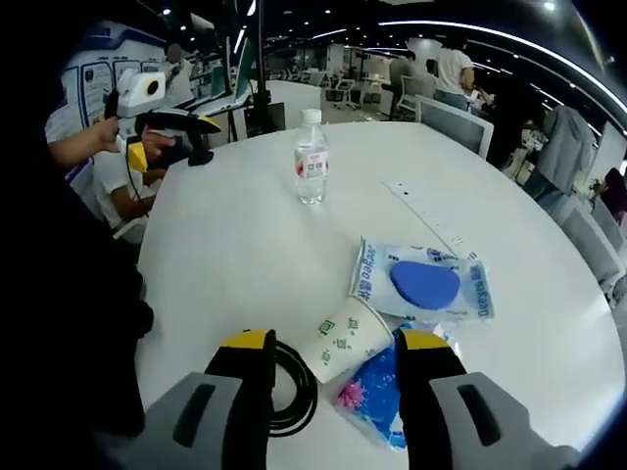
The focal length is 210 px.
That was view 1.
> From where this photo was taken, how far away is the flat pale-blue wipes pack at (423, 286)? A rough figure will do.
I'd estimate 27 centimeters.
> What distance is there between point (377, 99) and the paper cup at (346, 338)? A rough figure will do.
487 centimeters
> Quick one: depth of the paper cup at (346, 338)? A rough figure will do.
Close to 18 centimeters.
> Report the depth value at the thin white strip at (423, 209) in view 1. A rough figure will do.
Roughly 41 centimeters from the viewpoint.
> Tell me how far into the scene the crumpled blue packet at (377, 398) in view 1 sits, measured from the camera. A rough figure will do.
I'd say 16 centimeters.
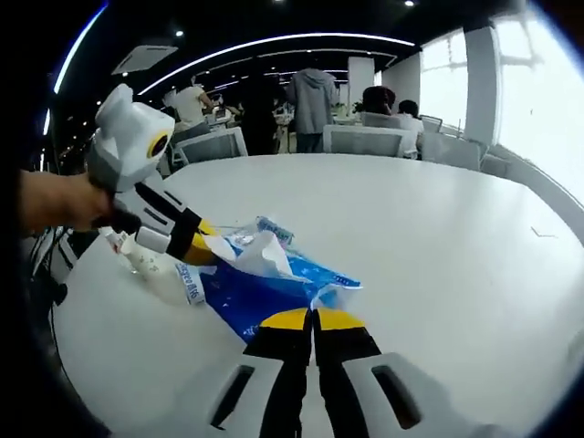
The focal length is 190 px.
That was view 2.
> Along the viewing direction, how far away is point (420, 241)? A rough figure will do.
It's about 36 centimeters away.
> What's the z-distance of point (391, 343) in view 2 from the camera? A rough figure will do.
Depth: 20 centimeters.
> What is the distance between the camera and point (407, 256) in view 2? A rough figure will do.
It's roughly 33 centimeters from the lens.
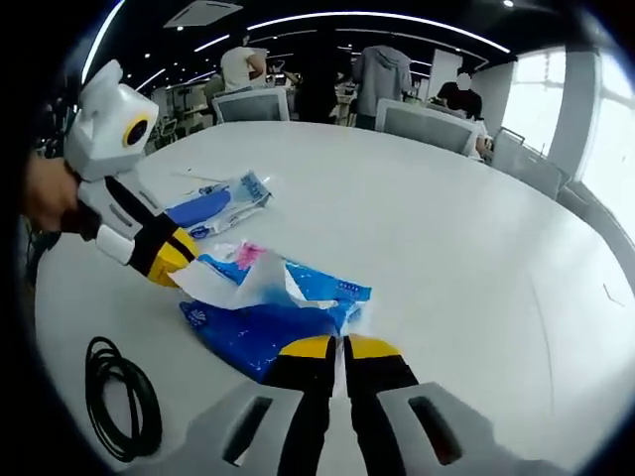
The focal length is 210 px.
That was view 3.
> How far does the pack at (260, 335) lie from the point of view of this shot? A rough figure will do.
That's 14 centimeters.
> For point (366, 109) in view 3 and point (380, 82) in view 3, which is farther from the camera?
Probably point (366, 109) in view 3.
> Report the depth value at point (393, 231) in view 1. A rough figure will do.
I'd estimate 36 centimeters.
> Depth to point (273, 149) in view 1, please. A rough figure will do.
58 centimeters, roughly.
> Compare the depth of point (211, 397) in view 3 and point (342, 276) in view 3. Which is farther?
Probably point (342, 276) in view 3.
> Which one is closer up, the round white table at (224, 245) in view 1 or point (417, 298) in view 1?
It's point (417, 298) in view 1.
